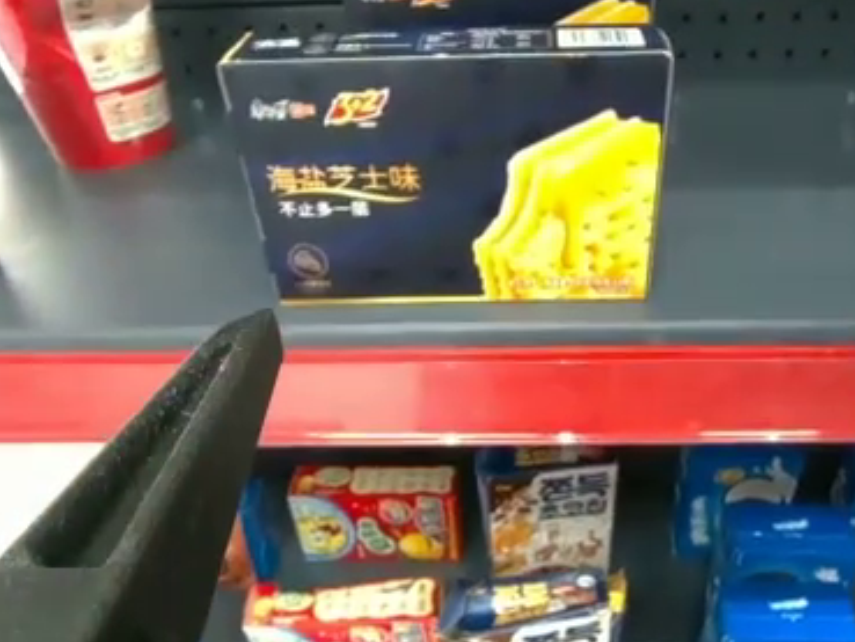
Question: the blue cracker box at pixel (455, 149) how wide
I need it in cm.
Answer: The blue cracker box at pixel (455, 149): about 10.4 cm.

